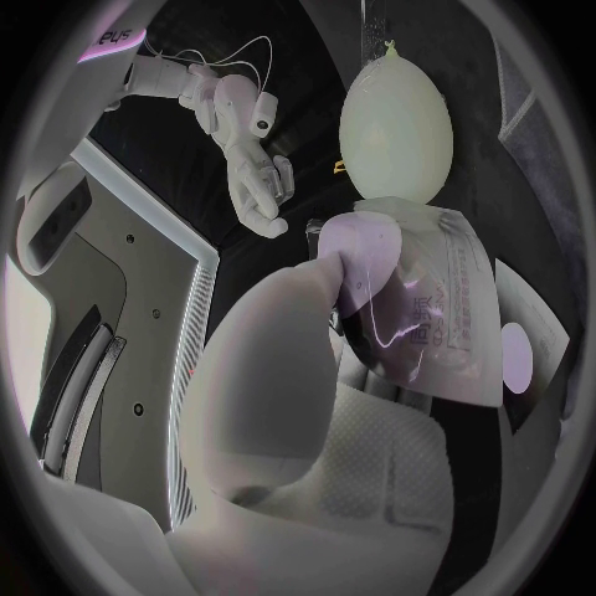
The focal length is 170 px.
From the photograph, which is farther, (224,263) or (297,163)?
(224,263)

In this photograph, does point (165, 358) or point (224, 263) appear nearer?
point (165, 358)

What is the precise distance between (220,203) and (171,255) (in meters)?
0.636

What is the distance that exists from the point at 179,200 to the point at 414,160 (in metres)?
1.875

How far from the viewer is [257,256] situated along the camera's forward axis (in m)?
1.325

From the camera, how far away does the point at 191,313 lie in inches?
56.93

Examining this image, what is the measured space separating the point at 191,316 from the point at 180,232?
2.325 feet

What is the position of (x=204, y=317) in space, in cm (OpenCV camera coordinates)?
(-95.7, 16.1, 155.1)

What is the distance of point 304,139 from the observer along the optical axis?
0.995 metres

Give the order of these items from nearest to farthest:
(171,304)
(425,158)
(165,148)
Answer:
(425,158)
(165,148)
(171,304)

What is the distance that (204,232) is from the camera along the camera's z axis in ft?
5.462

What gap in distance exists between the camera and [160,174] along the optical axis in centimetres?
107.3

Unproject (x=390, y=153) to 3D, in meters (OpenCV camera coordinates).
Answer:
(0.098, -0.122, 0.138)

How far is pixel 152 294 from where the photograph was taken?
3.755ft

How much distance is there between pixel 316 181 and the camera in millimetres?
1118

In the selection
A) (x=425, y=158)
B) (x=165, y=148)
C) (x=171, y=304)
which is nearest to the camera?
(x=425, y=158)

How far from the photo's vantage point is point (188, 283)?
1467 millimetres

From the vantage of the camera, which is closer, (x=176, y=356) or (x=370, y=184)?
(x=370, y=184)

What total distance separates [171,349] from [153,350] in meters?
0.172

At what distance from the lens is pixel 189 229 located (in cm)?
152.4

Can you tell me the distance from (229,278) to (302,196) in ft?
2.965

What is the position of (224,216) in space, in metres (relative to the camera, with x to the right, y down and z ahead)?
(-0.723, -0.631, 1.479)

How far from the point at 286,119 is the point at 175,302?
1.520m
